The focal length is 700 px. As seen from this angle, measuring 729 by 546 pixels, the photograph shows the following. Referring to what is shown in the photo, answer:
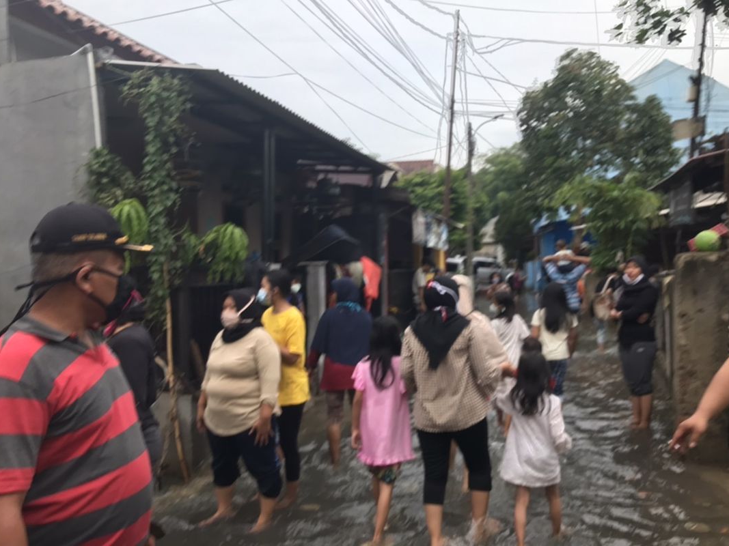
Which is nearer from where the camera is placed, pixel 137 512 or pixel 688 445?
pixel 137 512

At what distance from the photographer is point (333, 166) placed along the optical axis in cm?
1257

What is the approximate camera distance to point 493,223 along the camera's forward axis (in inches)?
1492

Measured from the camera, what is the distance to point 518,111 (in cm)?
2474

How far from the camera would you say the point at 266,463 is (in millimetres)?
4923

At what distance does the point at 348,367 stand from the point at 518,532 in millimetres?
2172

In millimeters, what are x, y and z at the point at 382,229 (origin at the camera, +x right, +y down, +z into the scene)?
(342, -838, 13512)

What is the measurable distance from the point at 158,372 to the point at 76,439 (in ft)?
13.5

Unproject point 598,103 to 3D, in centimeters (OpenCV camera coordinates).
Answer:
(752, -545, 2252)

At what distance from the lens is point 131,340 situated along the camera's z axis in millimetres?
3895

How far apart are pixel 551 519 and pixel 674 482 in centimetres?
147

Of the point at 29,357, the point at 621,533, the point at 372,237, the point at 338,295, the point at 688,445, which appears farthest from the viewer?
the point at 372,237

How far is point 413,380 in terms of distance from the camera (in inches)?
179

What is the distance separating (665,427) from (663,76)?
23098 mm

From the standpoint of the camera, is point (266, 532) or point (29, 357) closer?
point (29, 357)

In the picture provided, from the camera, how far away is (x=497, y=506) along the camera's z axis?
5.34 m

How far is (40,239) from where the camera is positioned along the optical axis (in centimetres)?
197

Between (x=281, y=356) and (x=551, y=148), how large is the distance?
2007 cm

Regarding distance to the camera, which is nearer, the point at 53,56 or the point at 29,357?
the point at 29,357

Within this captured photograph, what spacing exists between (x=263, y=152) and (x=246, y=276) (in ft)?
6.27

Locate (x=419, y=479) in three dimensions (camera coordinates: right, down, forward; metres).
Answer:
(0.47, 1.79, 6.07)

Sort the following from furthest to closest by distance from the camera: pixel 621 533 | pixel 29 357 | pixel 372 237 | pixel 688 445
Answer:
pixel 372 237
pixel 621 533
pixel 688 445
pixel 29 357

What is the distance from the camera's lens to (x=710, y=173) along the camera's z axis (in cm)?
1072
